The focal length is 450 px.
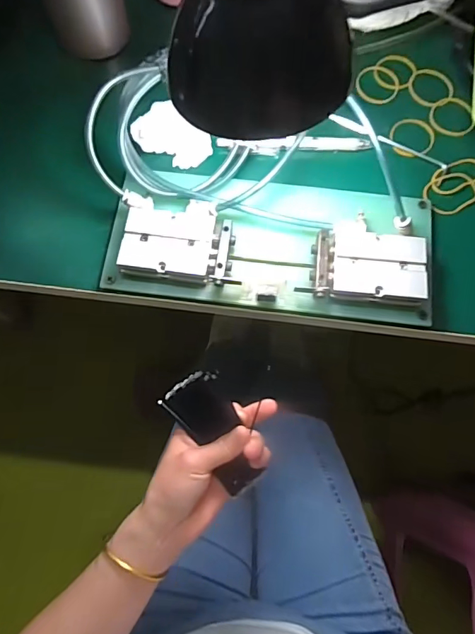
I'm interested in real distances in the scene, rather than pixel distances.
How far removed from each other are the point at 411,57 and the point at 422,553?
0.81 metres

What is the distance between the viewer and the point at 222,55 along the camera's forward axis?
9.49 inches

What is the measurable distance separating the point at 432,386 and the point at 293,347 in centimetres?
44.1

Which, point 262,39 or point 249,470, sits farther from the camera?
point 249,470

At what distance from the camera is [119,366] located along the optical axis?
99.1 cm

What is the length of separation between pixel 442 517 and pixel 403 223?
2.165 ft

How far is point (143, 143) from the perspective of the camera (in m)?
0.42

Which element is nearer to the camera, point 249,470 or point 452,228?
point 249,470

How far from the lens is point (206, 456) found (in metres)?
0.34

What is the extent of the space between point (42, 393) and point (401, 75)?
84.1cm

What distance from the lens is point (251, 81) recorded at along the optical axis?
24.8 cm

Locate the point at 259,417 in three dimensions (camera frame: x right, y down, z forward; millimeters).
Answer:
(17, 78, 348)

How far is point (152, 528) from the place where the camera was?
338 mm

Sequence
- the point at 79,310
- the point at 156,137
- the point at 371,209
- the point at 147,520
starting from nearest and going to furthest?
the point at 147,520 < the point at 371,209 < the point at 156,137 < the point at 79,310

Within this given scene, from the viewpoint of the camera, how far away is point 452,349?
66.4 cm

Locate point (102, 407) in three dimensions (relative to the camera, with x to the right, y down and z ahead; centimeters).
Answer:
(-29.6, 19.9, 97.8)

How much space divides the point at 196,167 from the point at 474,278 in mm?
269

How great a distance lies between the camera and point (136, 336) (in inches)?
39.43

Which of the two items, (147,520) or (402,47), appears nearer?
(147,520)

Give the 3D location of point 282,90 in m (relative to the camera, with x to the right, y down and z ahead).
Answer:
(0.025, -0.126, 0.251)

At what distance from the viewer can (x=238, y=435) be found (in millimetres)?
341

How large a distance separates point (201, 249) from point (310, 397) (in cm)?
79.1

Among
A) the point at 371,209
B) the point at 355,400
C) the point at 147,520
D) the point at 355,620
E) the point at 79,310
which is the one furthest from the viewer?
the point at 355,400
